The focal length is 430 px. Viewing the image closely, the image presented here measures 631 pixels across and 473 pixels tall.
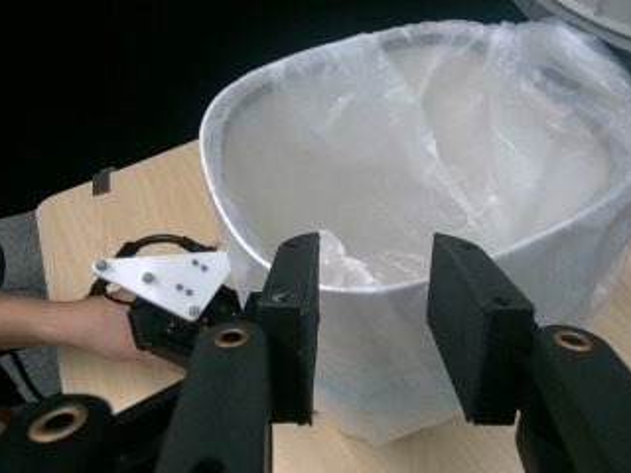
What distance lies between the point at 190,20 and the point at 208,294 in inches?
42.15

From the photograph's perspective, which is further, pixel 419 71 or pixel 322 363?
pixel 419 71

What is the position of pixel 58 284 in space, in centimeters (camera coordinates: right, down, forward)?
(-28.4, 5.3, 48.0)

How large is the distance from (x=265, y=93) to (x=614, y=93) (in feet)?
0.607

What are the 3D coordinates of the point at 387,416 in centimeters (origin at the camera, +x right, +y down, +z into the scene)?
(3.8, 9.6, 22.6)

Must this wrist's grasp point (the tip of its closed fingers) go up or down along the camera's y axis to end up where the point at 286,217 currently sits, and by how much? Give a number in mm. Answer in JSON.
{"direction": "up", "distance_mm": 21}

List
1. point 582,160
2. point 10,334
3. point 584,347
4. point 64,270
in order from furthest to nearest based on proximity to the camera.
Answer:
point 64,270, point 10,334, point 582,160, point 584,347

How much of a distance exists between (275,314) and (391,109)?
0.239m

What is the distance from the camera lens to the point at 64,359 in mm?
420

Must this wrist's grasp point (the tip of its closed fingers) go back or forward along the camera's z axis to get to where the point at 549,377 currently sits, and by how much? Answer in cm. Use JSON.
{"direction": "back", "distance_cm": 5.0}

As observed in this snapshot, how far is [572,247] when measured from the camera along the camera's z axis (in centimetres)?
16.3

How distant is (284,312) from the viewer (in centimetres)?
7.3

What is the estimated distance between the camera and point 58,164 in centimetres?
123.4

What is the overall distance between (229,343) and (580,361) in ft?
0.175

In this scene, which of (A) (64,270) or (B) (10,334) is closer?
(B) (10,334)

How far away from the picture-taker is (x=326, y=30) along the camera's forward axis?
1327 mm

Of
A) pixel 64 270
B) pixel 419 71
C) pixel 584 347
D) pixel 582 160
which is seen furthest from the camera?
pixel 64 270

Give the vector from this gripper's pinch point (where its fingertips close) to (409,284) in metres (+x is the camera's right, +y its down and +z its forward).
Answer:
(0.020, 0.009, 0.039)

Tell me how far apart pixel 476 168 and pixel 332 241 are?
118mm

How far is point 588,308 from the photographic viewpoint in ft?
0.671

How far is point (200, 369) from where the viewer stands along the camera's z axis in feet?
0.204

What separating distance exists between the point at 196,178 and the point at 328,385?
41.7 centimetres

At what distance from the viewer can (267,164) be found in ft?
0.897

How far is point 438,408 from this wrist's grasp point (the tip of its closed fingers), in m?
0.146

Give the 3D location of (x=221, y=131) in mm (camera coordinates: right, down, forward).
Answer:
(-51, -57, 234)

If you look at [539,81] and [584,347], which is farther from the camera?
[539,81]

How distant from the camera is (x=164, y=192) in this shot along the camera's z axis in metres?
0.562
